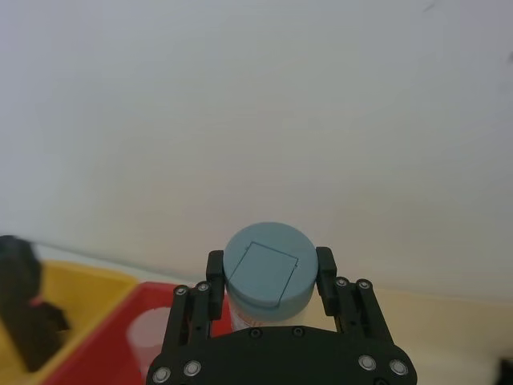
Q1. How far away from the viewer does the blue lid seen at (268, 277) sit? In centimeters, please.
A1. 15.2

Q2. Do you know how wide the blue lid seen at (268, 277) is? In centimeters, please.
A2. 4.5

